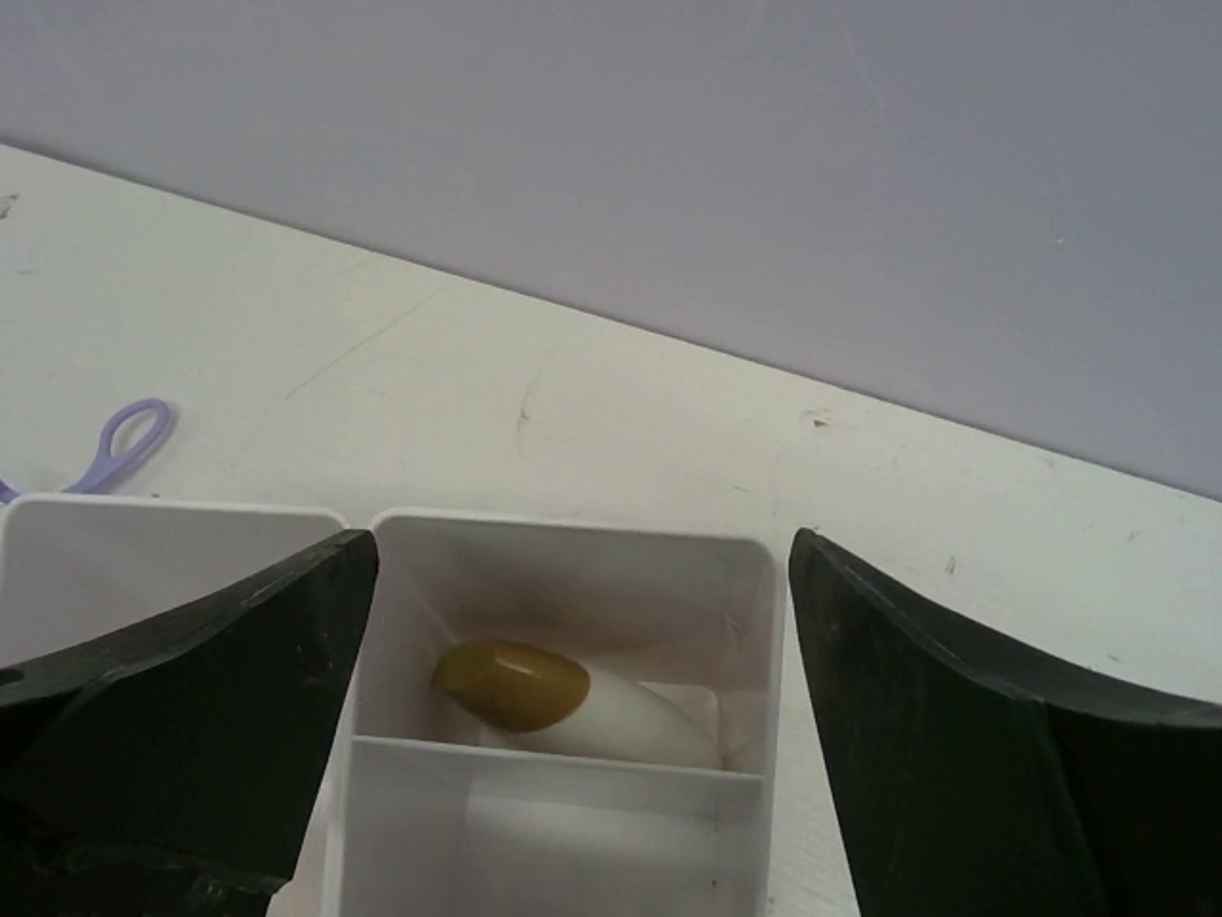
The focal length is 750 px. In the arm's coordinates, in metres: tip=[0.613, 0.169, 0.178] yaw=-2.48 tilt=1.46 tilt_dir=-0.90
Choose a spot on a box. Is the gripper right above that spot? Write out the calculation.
Box: at (573, 535)
Spot straight below the gripper: (611, 670)
Offset right in the image ≈ -0.004 m
Offset up in the image ≈ 0.012 m
Image right, in the arm's axes = (cos(yaw), sin(yaw)) = (cos(-2.48), sin(-2.48)) = (-0.789, -0.614)
Image up, in the arm's axes = (-sin(yaw), cos(yaw)) = (0.614, -0.789)
Move = offset right * image right + offset up * image up = -0.004 * (-0.789, -0.614) + 0.012 * (0.614, -0.789) = (0.011, -0.007) m
Target = tip + move = (0.613, 0.169) + (0.011, -0.007) = (0.624, 0.162) m
Length of the move = sqrt(0.011^2 + (-0.007)^2) = 0.013 m
Lined up (within 0.02 m)? 0.013 < 0.02, so yes
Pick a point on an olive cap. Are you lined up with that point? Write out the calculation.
Olive cap: at (545, 688)
Spot straight below the gripper: (611, 670)
Offset right in the image ≈ -0.017 m
Offset up in the image ≈ -0.008 m
Image right, in the arm's axes = (cos(yaw), sin(yaw)) = (cos(-2.48), sin(-2.48)) = (-0.789, -0.614)
Image up, in the arm's axes = (-sin(yaw), cos(yaw)) = (0.614, -0.789)
Move = offset right * image right + offset up * image up = -0.017 * (-0.789, -0.614) + (-0.008) * (0.614, -0.789) = (0.009, 0.017) m
Target = tip + move = (0.613, 0.169) + (0.009, 0.017) = (0.622, 0.186) m
Length of the move = sqrt(0.009^2 + 0.017^2) = 0.019 m
Lined up (within 0.02 m)? 0.019 < 0.02, so yes
